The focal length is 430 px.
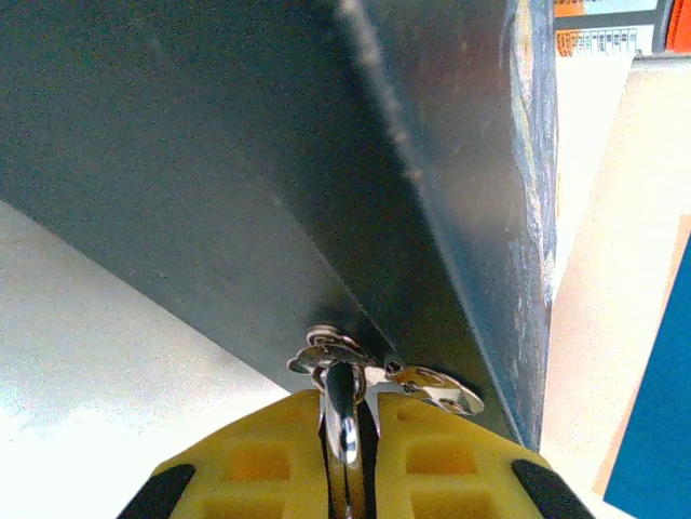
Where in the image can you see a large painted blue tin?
(324, 162)

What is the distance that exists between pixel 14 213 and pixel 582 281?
691mm

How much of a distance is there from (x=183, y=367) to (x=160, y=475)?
0.299ft

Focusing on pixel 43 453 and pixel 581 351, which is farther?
pixel 581 351

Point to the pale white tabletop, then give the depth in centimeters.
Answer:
(97, 368), 12.5 centimeters

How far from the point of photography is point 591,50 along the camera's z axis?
0.24m

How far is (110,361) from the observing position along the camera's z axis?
0.416 ft

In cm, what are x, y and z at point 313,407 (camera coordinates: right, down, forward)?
(-0.6, 2.9, 8.4)

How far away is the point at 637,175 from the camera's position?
2.043 feet

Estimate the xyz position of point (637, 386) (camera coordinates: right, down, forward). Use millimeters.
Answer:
(400, 175, 577)

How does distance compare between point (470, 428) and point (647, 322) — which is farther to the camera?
point (647, 322)

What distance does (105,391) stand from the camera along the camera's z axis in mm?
128

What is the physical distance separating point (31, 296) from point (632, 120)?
30.41 inches

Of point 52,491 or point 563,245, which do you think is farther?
point 563,245

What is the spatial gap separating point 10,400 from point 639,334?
2.272 ft

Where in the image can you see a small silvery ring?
(360, 386)

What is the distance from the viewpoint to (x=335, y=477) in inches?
2.58

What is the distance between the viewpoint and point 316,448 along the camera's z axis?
6.9 cm

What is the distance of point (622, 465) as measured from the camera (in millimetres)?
570

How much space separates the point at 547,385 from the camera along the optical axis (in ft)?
2.07

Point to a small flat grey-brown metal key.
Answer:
(434, 389)
